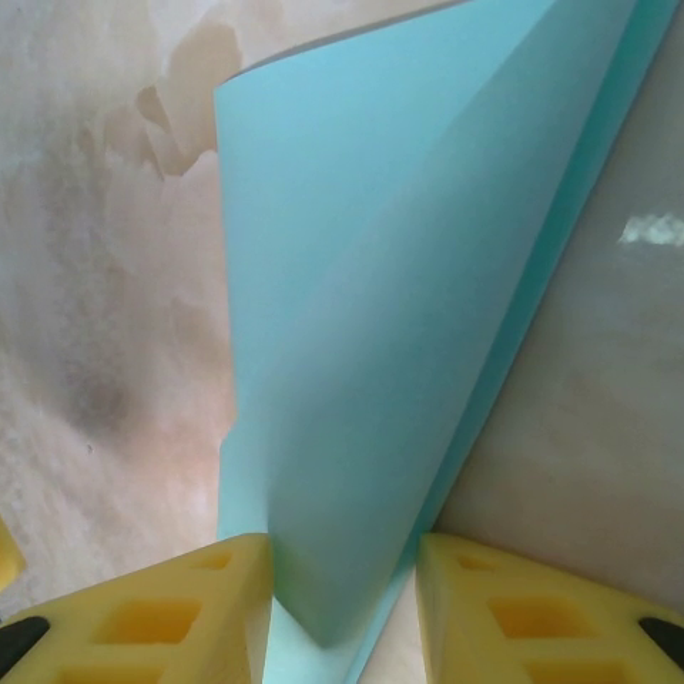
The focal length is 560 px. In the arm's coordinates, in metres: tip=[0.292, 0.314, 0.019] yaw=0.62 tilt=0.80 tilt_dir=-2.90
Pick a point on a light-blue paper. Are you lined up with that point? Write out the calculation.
Light-blue paper: pixel (413, 163)
Spot straight below the gripper: (361, 550)
Error right in the picture ~ 0.010 m
Error up in the picture ~ 0.063 m
Picture right, in the arm's axes = (cos(yaw), sin(yaw)) = (cos(0.62), sin(0.62)) = (0.814, 0.581)
Picture up, in the arm's axes = (-sin(yaw), cos(yaw)) = (-0.581, 0.814)
Move = error right * picture right + error up * picture up = 0.010 * (0.814, 0.581) + 0.063 * (-0.581, 0.814) = (-0.028, 0.057) m
New position = tip + move = (0.292, 0.314) + (-0.028, 0.057) = (0.264, 0.371) m
Distance to move = sqrt((-0.028)**2 + 0.057**2) = 0.064 m
Lined up (within 0.02 m)? 0.064 >= 0.02, so no
